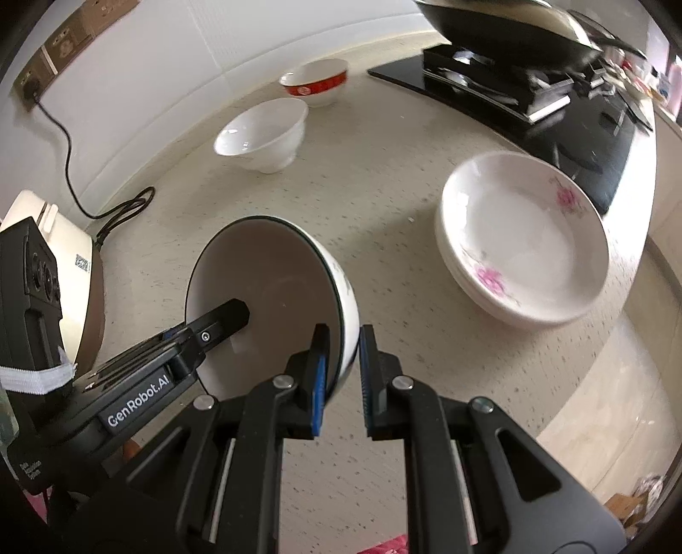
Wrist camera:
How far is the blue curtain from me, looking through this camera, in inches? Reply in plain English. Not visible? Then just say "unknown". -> unknown
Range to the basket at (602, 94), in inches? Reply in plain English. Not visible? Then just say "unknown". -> unknown
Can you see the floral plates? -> yep
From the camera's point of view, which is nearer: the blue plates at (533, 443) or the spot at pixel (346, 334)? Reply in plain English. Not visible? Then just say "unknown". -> unknown
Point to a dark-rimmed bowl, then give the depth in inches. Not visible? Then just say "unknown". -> (273, 298), 6.1 in
